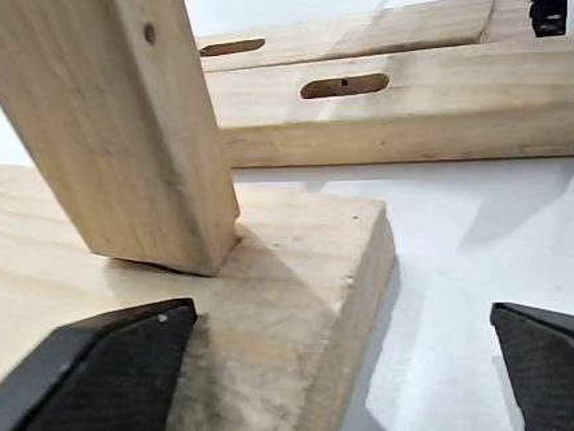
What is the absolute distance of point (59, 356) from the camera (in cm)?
6.3

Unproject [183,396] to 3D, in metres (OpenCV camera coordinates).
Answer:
(-0.022, 0.038, 0.083)

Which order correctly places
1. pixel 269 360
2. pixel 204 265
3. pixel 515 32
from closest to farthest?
pixel 269 360 → pixel 204 265 → pixel 515 32

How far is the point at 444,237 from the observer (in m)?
0.12

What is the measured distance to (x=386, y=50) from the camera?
0.17m

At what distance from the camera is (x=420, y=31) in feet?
0.56

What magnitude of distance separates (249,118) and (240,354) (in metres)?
0.10

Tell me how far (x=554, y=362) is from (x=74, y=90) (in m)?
0.10

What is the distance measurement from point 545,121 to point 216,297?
0.370 ft

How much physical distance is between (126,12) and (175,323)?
0.06 metres

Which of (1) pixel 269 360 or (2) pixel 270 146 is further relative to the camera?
(2) pixel 270 146

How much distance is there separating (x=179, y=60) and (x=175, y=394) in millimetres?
68

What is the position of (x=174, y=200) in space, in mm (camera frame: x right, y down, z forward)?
(-25, -3, 96)

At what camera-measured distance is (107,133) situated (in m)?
0.10

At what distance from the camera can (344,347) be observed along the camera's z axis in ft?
0.29

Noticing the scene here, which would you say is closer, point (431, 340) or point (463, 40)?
point (431, 340)

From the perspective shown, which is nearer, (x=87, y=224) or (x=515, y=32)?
(x=87, y=224)

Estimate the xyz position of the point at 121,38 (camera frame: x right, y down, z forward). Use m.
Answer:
(-0.028, -0.030, 0.081)

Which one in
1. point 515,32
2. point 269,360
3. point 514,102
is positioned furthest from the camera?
point 515,32

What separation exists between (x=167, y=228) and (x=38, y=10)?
0.147ft

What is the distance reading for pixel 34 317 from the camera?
0.375 feet

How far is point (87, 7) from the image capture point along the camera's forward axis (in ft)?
0.26

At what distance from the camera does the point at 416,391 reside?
92 millimetres
